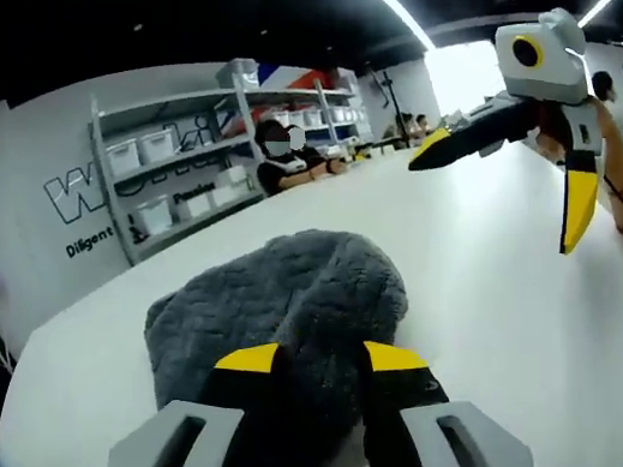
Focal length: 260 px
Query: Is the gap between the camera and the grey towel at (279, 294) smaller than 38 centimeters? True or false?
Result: True
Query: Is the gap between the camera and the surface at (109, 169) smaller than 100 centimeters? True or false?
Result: False
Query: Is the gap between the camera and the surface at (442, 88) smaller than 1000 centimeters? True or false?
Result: True
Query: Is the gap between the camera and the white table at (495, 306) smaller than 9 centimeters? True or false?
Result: False
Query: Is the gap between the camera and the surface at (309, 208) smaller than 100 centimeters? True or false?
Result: True
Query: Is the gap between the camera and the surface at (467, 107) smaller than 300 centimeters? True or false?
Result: False
